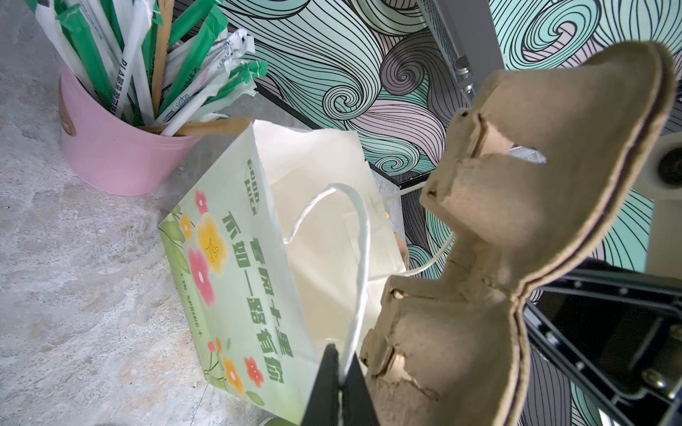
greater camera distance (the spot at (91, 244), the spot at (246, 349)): The spot at (91, 244)
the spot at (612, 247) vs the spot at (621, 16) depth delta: 157 millimeters
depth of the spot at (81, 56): 158 millimeters
